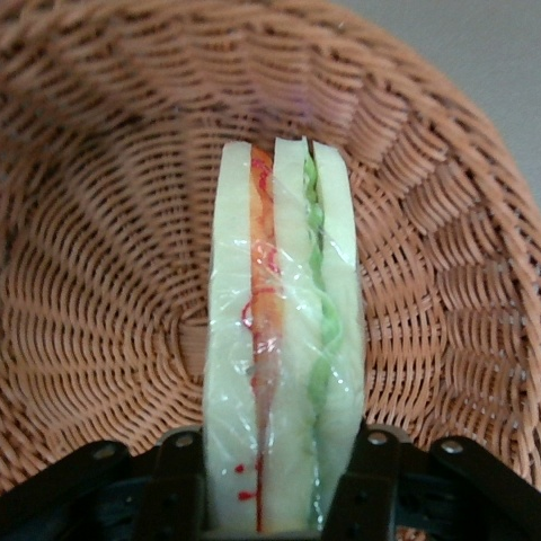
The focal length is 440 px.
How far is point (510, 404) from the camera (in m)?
0.175
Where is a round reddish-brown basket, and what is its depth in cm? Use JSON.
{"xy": [107, 104], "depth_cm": 18.0}
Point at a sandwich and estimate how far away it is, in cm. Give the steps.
Location: (284, 352)
Endpoints: (209, 335), (363, 335)
Apparent size = 363 - 209 = 154 px
True size ≈ 4.6 cm
Depth = focal length × true size / apparent size = 440 × 4.6 / 154 = 13.1 cm
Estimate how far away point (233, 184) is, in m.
0.144
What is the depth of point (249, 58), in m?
0.162
